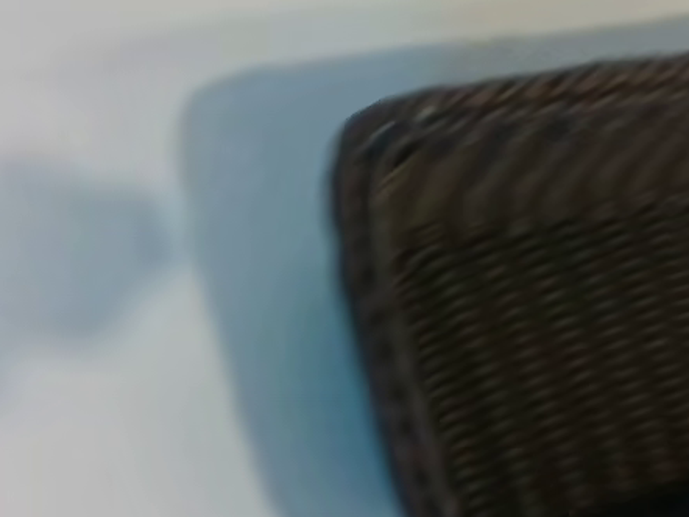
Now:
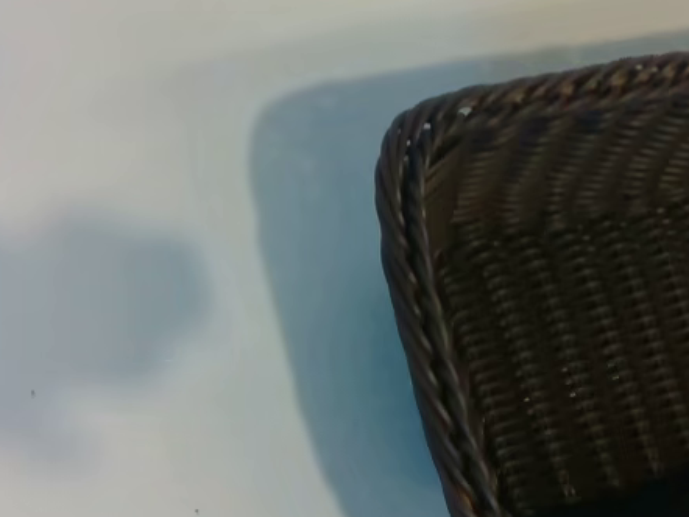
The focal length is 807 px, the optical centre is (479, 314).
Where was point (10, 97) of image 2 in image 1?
out of view
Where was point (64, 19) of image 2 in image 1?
out of view
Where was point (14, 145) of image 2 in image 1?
out of view
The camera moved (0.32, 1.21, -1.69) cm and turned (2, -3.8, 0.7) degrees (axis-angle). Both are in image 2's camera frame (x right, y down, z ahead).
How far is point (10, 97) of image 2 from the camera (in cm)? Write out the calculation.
Same point in image 1: out of view, so can't triangulate
Depth ≈ 24.3 cm
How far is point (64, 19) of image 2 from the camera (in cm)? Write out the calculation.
Same point in image 1: out of view, so can't triangulate
Depth ≈ 25.3 cm
